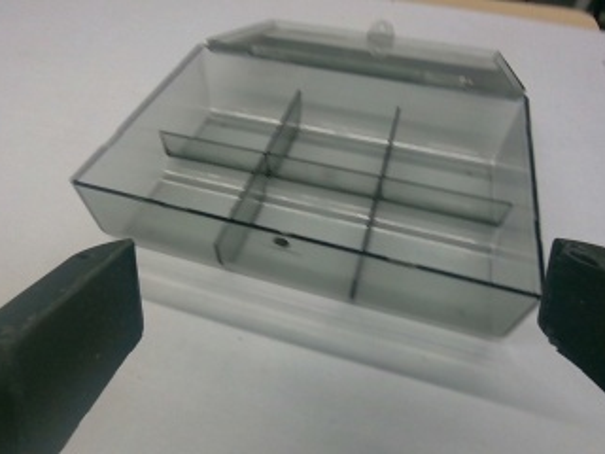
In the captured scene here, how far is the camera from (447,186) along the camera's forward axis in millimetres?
229

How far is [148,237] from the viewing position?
0.620ft

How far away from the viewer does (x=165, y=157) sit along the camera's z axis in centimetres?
23.6

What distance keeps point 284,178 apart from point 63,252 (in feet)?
0.39

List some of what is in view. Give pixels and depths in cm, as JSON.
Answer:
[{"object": "box", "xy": [316, 207], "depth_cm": 21.8}]

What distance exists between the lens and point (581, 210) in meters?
0.22

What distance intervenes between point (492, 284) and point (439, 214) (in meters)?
0.08

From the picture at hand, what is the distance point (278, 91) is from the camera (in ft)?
0.82

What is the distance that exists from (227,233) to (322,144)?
108mm

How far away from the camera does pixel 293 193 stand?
224mm

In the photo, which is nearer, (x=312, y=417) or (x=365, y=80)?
(x=312, y=417)

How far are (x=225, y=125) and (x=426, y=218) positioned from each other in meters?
0.14

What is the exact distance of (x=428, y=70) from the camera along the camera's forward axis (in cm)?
29.8

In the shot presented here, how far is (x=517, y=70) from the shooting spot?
0.32 meters

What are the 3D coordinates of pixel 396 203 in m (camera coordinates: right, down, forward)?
(0.049, -0.013, 0.217)

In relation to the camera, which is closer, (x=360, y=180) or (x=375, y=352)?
(x=375, y=352)

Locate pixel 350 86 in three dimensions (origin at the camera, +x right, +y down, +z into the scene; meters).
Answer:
(0.027, -0.080, 0.234)

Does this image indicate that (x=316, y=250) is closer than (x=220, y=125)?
Yes
